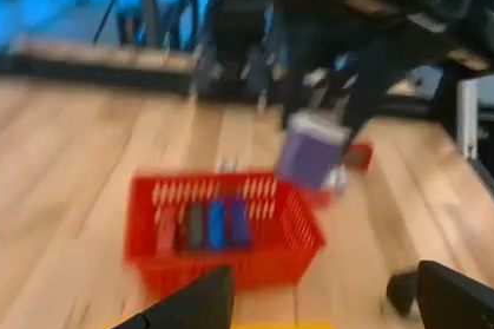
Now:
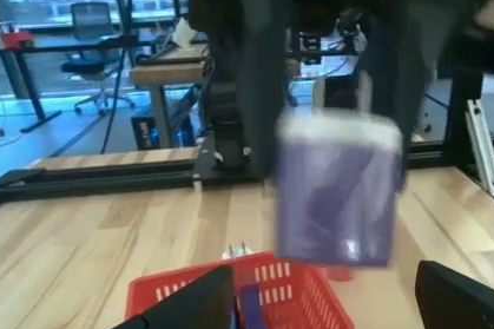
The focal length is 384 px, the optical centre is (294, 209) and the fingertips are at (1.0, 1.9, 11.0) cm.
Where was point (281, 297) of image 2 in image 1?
[263, 211]
